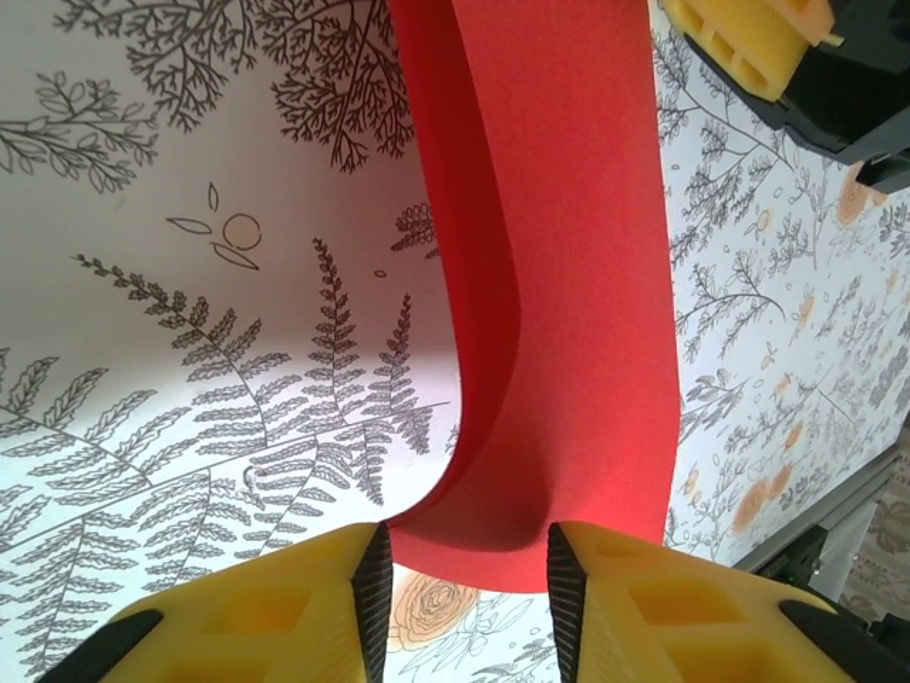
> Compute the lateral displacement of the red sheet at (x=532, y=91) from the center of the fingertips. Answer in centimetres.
1.0 centimetres to the right
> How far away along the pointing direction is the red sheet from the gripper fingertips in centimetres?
2.9 centimetres
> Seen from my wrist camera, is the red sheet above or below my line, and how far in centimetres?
6.9 centimetres up
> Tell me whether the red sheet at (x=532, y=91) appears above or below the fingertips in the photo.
above
